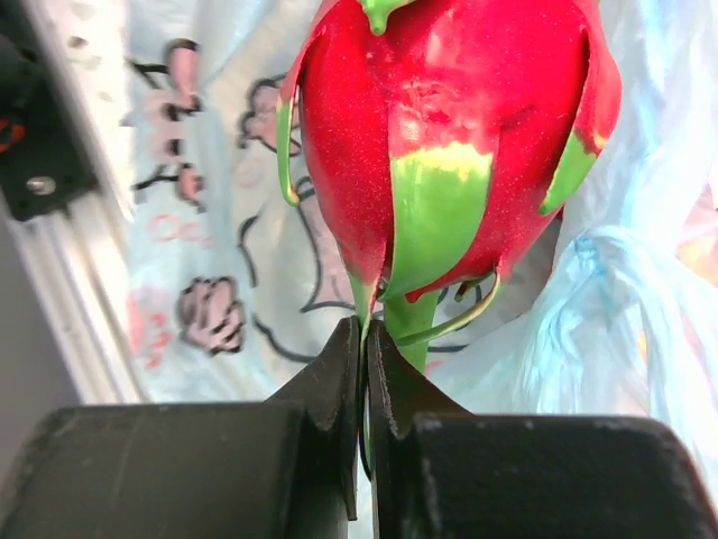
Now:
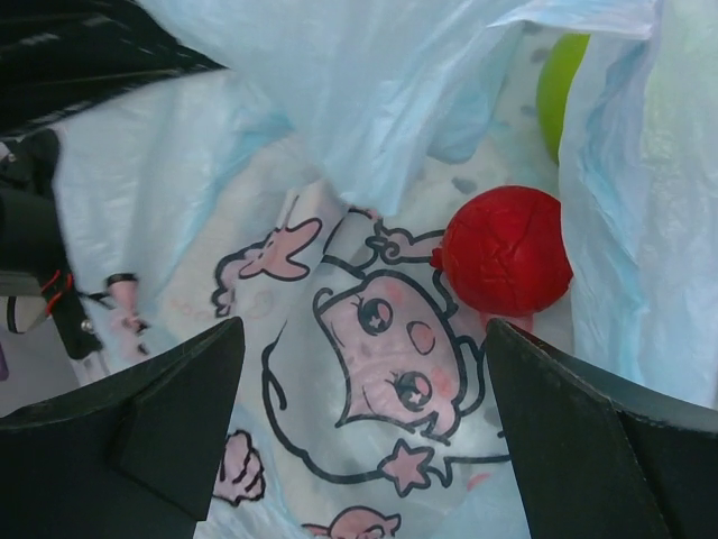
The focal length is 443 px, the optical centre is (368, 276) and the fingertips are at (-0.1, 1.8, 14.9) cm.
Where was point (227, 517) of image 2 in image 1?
[201, 366]
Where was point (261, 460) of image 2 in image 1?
[243, 315]
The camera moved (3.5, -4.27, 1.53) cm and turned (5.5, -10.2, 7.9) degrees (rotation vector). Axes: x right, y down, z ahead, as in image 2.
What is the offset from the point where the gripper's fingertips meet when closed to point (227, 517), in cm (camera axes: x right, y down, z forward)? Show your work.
Same point in image 1: (201, 366)
Lens distortion: small
Without the rotation = (201, 366) rotated by (-5.5, 10.2, -7.9) degrees = (299, 422)
Shift in y = 422 - 517 = -95 px
Pixels from centre = 422 - 276 = 146 px
Depth = (focal length · move down - pixels from centre · move ahead) / shift = (443 · (-4.27) - 146 · 1.53) / (-95) = (-1891.61 - 223.38) / (-95) = -2114.99 / (-95) = 22.3 cm
Right of the camera ≈ -7.2 cm
Down from the camera ≈ 12.3 cm
From the fingertips = (right, down, depth) - fingertips = (-7.2, 12.3, 22.3) - (-0.1, 1.8, 14.9) = (-7.1, 10.5, 7.4) cm
Between the fingers? no
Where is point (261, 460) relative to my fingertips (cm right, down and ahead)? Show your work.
Same point in image 1: (243, 315)
Lens distortion: small
Without the rotation = (243, 315) rotated by (-5.5, 10.2, -7.9) degrees = (333, 368)
Shift in y = 368 - 460 = -92 px
Pixels from centre = 368 - 276 = 92 px
Depth = (focal length · move down - pixels from centre · move ahead) / shift = (443 · (-4.27) - 92 · 1.53) / (-92) = (-1891.61 - 140.76) / (-92) = -2032.37 / (-92) = 22.1 cm
Right of the camera = (x - centre x) · depth / focal length = (261 - 368) · 22.1 / 443 = -5.3 cm
Down from the camera = (y - centre y) · depth / focal length = (460 - 276) · 22.1 / 443 = 9.2 cm
From the fingertips = (right, down, depth) - fingertips = (-5.3, 9.2, 22.1) - (-0.1, 1.8, 14.9) = (-5.2, 7.4, 7.2) cm
Between the fingers? no
